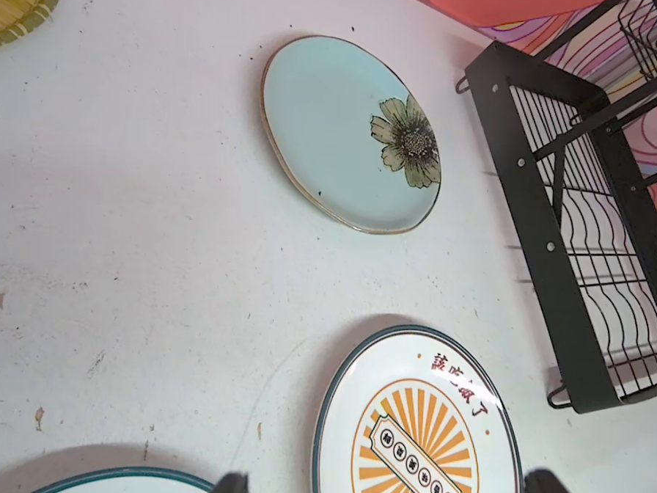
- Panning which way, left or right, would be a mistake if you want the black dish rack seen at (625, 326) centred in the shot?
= left
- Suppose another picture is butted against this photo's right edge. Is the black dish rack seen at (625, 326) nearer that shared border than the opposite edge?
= yes
